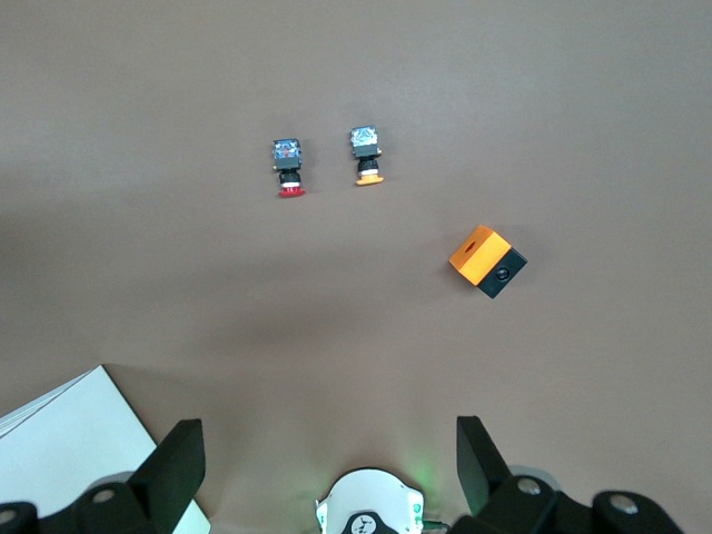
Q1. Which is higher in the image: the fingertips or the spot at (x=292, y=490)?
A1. the fingertips

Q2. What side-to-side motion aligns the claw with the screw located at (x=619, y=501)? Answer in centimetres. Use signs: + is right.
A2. 7

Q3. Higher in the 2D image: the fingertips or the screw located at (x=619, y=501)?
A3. the fingertips

